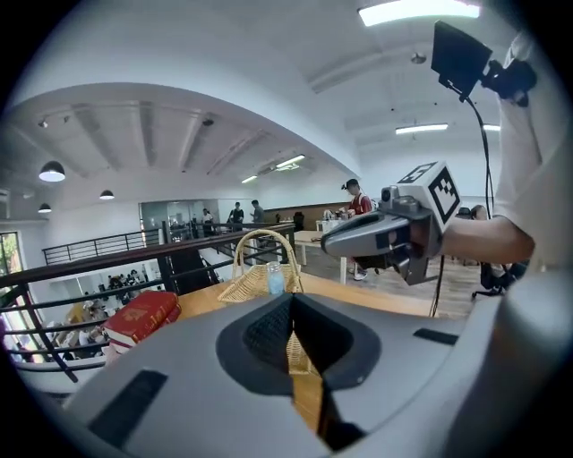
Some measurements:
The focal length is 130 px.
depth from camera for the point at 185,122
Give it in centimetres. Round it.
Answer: 221cm.
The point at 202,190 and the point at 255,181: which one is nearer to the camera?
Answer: The point at 202,190.
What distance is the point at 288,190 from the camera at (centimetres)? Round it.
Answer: 571cm.
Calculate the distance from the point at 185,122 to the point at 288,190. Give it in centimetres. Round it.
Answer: 432cm.
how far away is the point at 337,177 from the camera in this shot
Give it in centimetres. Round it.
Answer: 451cm.
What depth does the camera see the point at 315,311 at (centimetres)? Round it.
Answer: 8cm.
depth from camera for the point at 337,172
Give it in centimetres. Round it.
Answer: 444cm.
